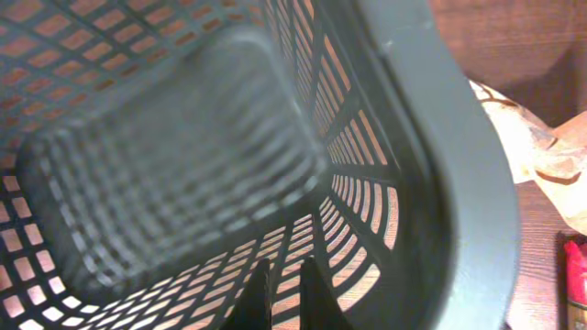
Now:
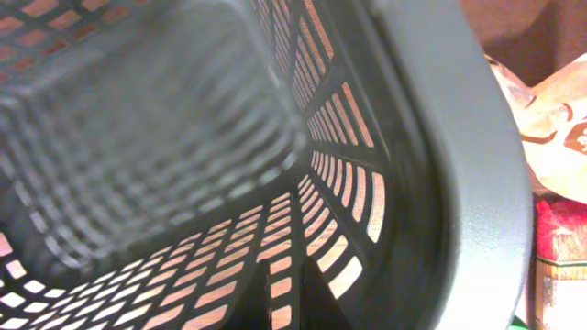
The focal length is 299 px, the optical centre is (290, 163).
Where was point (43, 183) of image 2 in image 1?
[86, 205]
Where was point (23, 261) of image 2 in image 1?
[63, 278]
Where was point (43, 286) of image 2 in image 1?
[79, 302]
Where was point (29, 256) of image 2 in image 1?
[69, 273]
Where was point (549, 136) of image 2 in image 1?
[573, 177]
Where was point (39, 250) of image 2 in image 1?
[78, 268]
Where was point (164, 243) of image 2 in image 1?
[192, 262]
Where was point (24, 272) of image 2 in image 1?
[63, 288]
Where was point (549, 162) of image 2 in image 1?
[575, 202]
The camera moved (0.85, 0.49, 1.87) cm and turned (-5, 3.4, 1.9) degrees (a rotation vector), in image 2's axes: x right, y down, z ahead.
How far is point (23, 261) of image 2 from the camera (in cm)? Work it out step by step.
Same point in image 1: (63, 278)
Lens distortion: small
With the camera's turn undone = (63, 278) rotated by (5, -3.4, -1.9) degrees = (45, 261)
Disparity in x = 45 - 23 = 22 px
Pixels from centre = 45 - 290 = -245 px
Depth = (focal length × move right - pixels from centre × move ahead) / disparity = (299 × 0.85 - (-245) × 1.87) / 22 = (254.15 - (-458.15)) / 22 = 712.3 / 22 = 32.4 cm
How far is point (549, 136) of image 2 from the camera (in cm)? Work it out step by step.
Same point in image 1: (573, 177)
Lens distortion: small
With the camera's turn undone = (573, 177) rotated by (5, -3.4, -1.9) degrees = (541, 142)
Disparity in x = 541 - 549 = -8 px, too small to triangulate
Depth ≈ 26.5 cm
